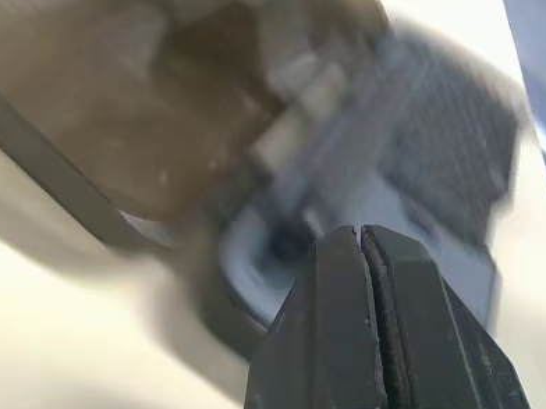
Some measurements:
### Work out how far the spot at x=368, y=359 is from the camera's viewpoint. (in millimetres) No need to be exact. Leave out the unit.
60

### which one closer to camera, the spot at x=479, y=369 or the spot at x=18, y=223?
spot at x=479, y=369

### What's the distance between the spot at x=22, y=116 and the spot at x=18, y=223 (millimetres)? No need to be exact. Leave out the unit.
30

### I'm trying to figure out if the spot at x=379, y=294 or the spot at x=22, y=116 is closer to the camera. Which?
spot at x=379, y=294

